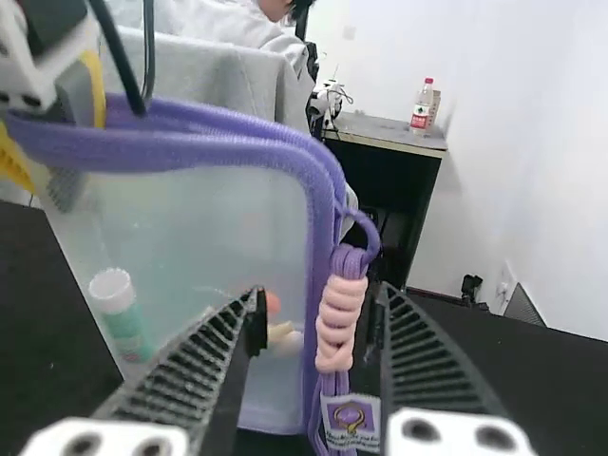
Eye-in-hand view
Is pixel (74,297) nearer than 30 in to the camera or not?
Yes

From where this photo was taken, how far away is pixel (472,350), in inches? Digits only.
13.8

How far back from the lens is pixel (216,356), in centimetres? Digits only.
10.1

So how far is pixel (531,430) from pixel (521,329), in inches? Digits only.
4.8

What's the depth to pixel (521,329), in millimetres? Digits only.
386

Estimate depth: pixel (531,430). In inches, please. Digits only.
11.1

